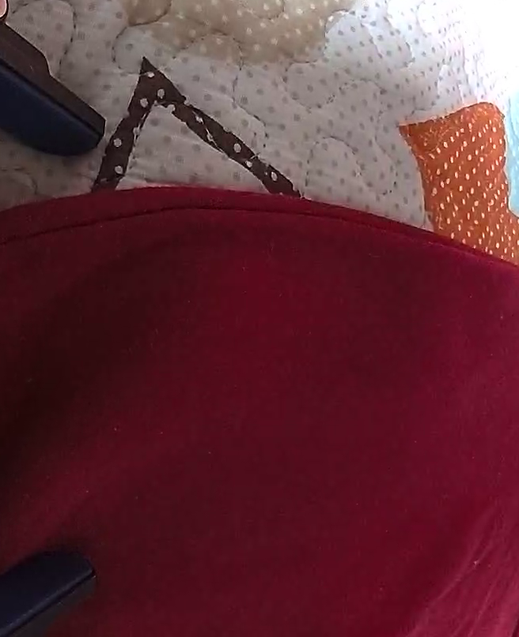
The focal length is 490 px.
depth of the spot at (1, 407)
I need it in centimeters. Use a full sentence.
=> The depth of the spot at (1, 407) is 9 cm.
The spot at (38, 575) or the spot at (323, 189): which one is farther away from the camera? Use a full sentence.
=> Of the spot at (38, 575) and the spot at (323, 189), the camera is farther from the spot at (323, 189).
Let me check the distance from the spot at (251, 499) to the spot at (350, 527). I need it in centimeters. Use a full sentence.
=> The vector from the spot at (251, 499) to the spot at (350, 527) has a length of 4 cm.
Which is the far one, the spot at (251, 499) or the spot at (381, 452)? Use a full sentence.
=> Between the spot at (251, 499) and the spot at (381, 452), the more distant from the lens is the spot at (381, 452).
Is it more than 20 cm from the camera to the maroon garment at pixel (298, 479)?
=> no
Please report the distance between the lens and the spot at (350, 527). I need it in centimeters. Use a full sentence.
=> The spot at (350, 527) has a depth from the camera of 14 cm.
